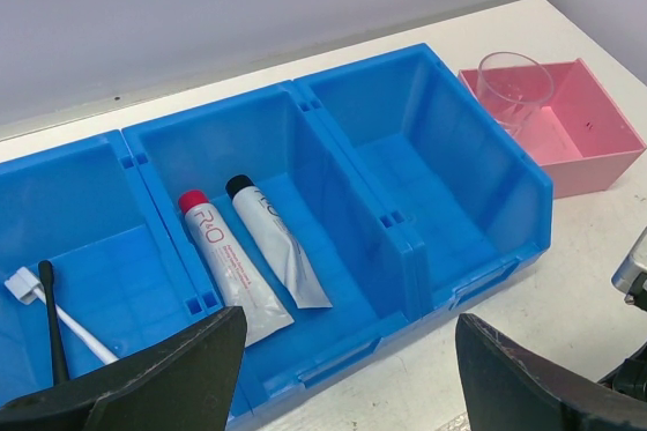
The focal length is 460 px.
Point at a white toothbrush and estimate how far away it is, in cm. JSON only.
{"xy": [23, 283], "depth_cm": 37.8}
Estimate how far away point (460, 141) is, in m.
0.46
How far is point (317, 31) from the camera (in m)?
0.62
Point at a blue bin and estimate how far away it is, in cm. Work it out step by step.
Position in the image: (74, 208)
Edge pixels: (20, 158), (89, 330)
Span in the image = √((89 − 20)² + (330 − 158)²) = 185 px
Real span ≈ 14.5 cm
Distance = focal length × real span ÷ span in the image = 460 × 14.5 ÷ 185 = 36.1 cm
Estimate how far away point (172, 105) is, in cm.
52.8
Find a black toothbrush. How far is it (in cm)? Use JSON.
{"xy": [44, 268], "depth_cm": 38.3}
